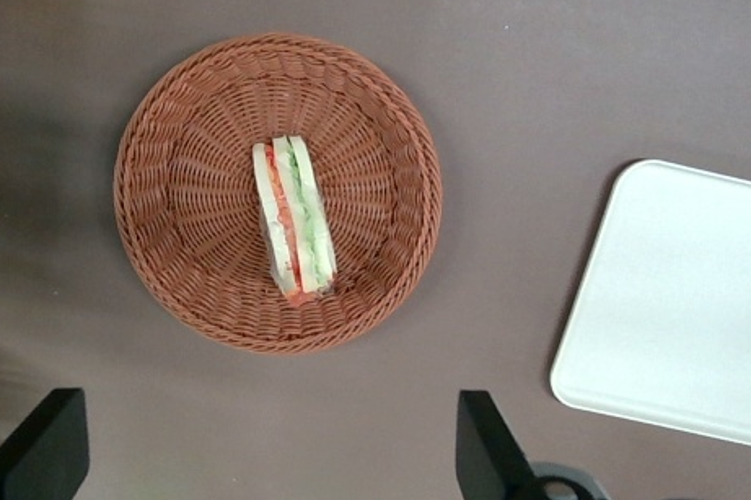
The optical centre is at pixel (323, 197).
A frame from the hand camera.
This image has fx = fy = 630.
Query: camera frame is x right, y down, z forward. where is the sandwich, in millimetres?
Result: (-23, 26, 529)
